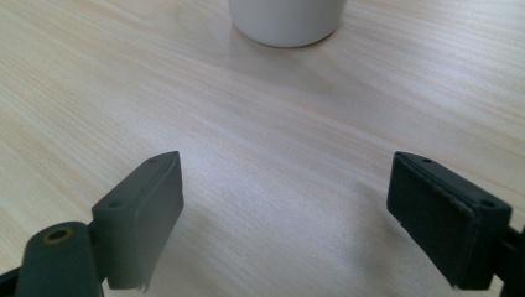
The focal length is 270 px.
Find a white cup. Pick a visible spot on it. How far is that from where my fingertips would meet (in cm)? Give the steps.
Where the fingertips would meet: at (283, 163), depth ≈ 11.2 cm
White cup: at (285, 21), depth ≈ 14.1 cm
Forward = object depth - fingertip depth = 14.1 - 11.2 = 2.9 cm
Right of the fingertips ≈ 0.3 cm
Down from the fingertips ≈ -7.3 cm
Distance = sqrt(forward^2 + right^2 + down^2) = sqrt(2.9^2 + 0.3^2 + (-7.3)^2) = 7.9 cm
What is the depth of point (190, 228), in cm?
11.2
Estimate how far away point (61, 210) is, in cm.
11.8
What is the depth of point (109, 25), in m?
0.176
